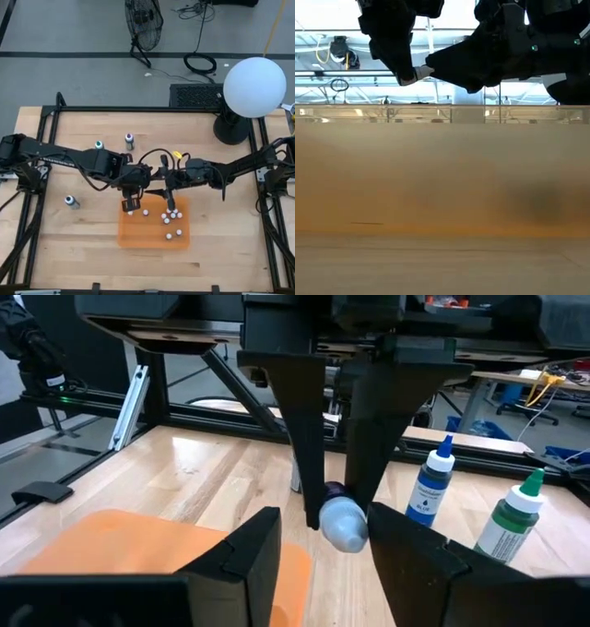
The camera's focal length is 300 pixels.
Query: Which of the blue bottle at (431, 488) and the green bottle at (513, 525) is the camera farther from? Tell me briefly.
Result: My answer is the blue bottle.
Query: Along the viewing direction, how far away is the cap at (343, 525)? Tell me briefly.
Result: Roughly 0.107 m from the viewpoint.
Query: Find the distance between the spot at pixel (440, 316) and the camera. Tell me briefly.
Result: Somewhere near 0.108 m.
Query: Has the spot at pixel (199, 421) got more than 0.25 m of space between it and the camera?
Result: yes
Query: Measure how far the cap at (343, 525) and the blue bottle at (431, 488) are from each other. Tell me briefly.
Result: Looks like 0.264 m.
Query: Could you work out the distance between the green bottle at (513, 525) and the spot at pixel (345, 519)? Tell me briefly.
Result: Approximately 0.254 m.
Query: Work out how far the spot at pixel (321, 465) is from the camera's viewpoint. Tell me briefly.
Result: Looks like 0.123 m.
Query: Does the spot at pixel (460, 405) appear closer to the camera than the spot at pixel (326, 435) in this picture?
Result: no
